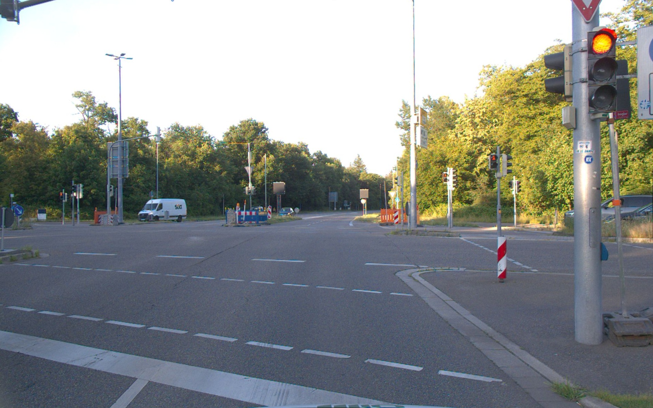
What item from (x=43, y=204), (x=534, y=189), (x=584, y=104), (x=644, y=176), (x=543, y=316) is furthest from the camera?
(x=43, y=204)

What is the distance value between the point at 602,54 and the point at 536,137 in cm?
4787

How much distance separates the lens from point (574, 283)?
983 cm

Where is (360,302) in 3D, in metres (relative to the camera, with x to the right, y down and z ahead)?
(0.43, 1.47, 8.31)

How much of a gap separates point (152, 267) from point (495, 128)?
2298 inches

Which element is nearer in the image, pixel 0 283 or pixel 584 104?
pixel 584 104

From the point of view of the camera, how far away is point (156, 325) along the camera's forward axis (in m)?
6.81

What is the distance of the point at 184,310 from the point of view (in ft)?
25.4

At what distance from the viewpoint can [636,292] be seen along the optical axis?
8766mm

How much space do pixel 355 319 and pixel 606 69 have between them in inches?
160

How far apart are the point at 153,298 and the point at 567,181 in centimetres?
3925

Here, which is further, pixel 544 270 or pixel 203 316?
pixel 544 270

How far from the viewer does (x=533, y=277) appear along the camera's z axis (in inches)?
417

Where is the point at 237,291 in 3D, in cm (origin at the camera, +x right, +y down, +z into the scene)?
(-157, 145, 921)

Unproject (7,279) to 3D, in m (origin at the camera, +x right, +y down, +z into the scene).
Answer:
(-6.49, 1.50, 10.99)

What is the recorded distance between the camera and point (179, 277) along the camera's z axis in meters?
11.0

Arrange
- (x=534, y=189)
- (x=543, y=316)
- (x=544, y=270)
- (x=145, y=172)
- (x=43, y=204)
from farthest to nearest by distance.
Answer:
(x=145, y=172), (x=43, y=204), (x=534, y=189), (x=544, y=270), (x=543, y=316)

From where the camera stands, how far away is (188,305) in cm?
811

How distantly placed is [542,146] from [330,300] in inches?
1587

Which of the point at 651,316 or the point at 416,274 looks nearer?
the point at 651,316

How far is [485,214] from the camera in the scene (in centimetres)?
4863

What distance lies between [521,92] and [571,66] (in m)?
49.4

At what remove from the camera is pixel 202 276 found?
1101 centimetres
